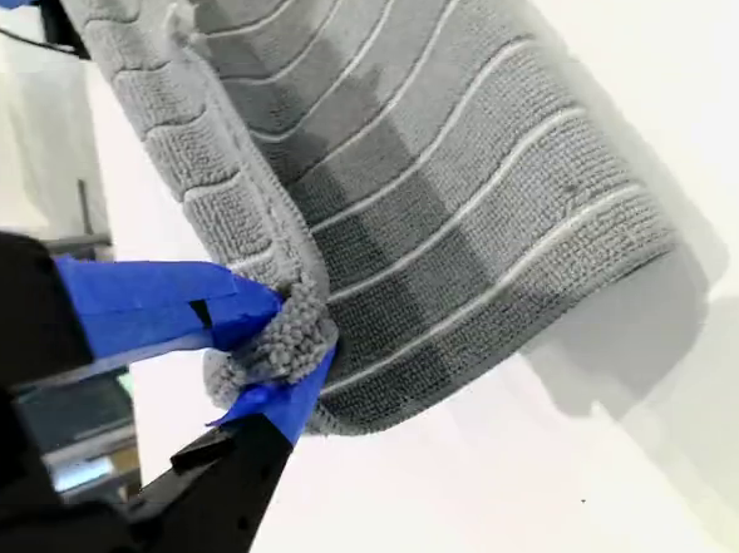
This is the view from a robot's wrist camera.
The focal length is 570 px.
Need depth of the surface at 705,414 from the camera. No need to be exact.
14 centimetres.

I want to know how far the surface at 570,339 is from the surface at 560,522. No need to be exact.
6 centimetres.

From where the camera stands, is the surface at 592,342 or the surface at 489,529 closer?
The surface at 592,342.

